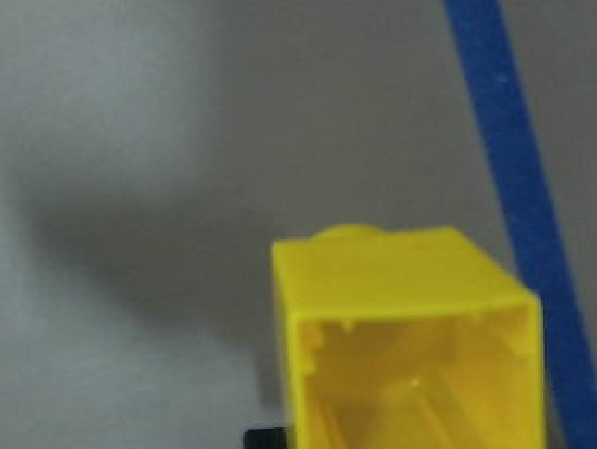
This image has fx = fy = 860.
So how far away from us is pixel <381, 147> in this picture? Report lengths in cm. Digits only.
17.6
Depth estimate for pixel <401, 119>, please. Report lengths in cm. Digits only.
17.4
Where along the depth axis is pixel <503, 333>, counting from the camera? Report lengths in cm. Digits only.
13.6
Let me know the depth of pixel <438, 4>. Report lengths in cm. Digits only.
16.8
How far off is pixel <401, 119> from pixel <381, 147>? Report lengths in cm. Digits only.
0.7
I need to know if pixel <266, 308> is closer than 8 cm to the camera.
no
